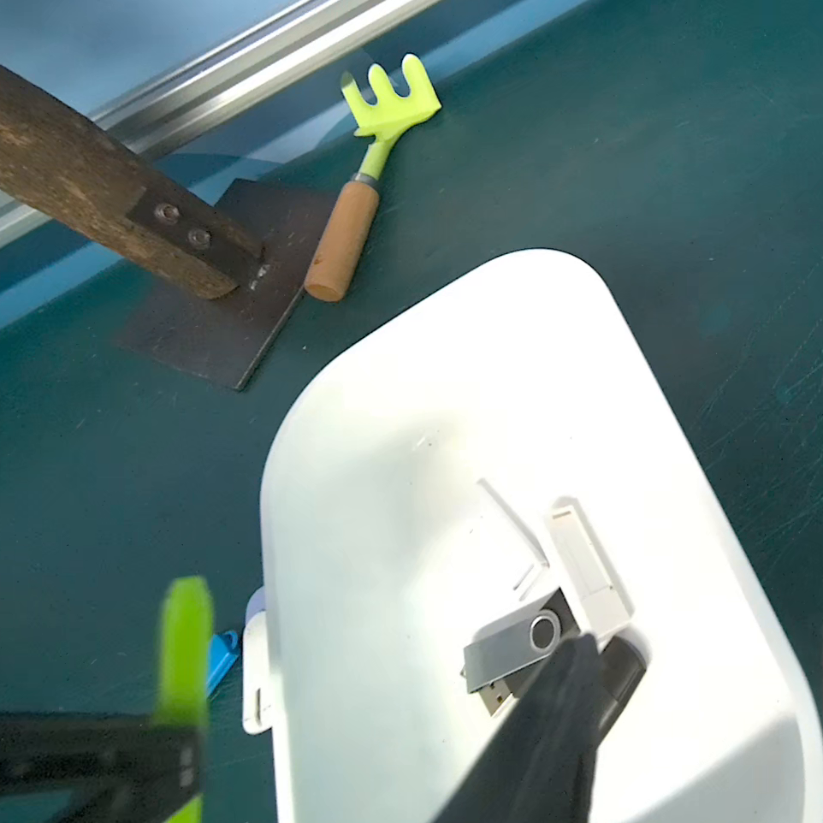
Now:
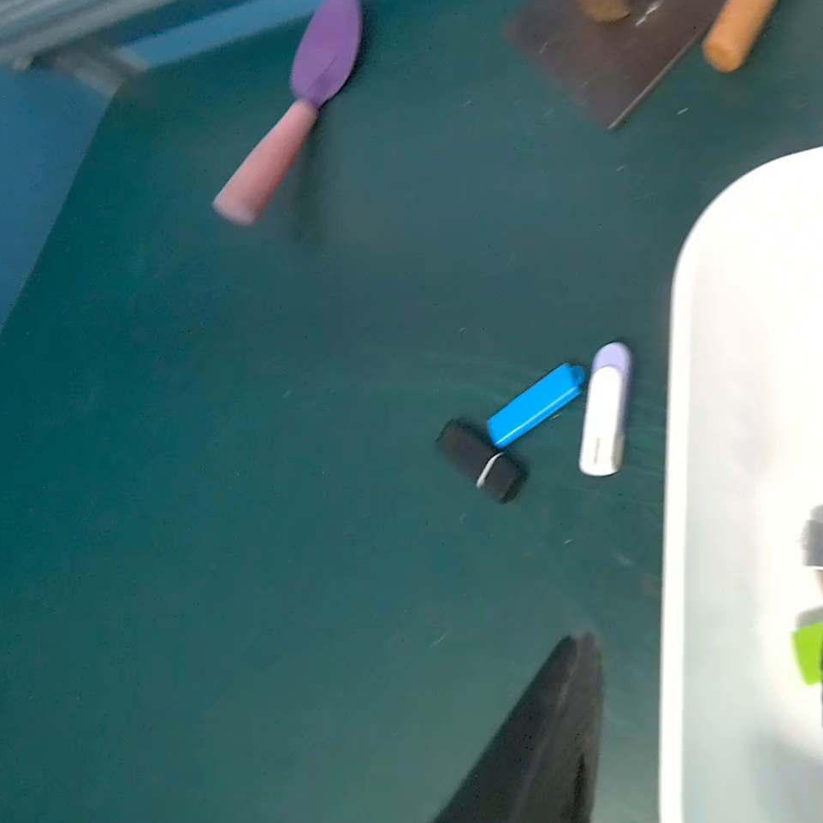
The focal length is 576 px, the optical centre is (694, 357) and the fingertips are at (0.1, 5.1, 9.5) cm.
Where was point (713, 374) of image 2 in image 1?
[332, 563]
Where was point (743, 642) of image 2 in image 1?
[419, 798]
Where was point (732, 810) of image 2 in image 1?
out of view
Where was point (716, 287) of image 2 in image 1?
[311, 487]
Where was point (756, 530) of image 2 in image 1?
[423, 686]
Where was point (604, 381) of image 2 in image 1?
[254, 630]
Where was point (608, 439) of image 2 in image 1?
[268, 684]
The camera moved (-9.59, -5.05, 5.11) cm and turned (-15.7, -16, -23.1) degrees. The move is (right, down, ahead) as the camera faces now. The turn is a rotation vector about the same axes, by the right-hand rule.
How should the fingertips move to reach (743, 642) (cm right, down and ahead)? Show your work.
Same point in image 1: (419, 798)
Lens distortion: small
Corrected for the turn = (419, 798) rotated by (15.7, 16, 23.1) degrees = (527, 481)
Parallax in x = 527 − 743 = -216 px
Pixels from centre = 527 − 694 = -167 px
Depth = (focal length × move right − pixels from centre × move ahead) ÷ parallax = (576 × (-9.59) − (-167) × 5.11) ÷ (-216) = (-5523.84 − (-853.37)) ÷ (-216) = -4670.47 ÷ (-216) = 21.6 cm
Right of the camera ≈ 1.8 cm
Down from the camera ≈ 10.0 cm
From the fingertips = (right, down, depth) − fingertips = (1.8, 10.0, 21.6) − (0.1, 5.1, 9.5) = (1.7, 4.9, 12.1) cm
Would the fingertips close on that exact spot? no
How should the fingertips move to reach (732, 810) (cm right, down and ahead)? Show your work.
Same point in image 1: out of view, so can't triangulate
Depth ≈ 18.4 cm
Right of the camera ≈ 1.2 cm
Down from the camera ≈ 13.5 cm
From the fingertips = (right, down, depth) − fingertips = (1.2, 13.5, 18.4) − (0.1, 5.1, 9.5) = (1.1, 8.4, 8.9) cm
Would the fingertips close on that exact spot? no
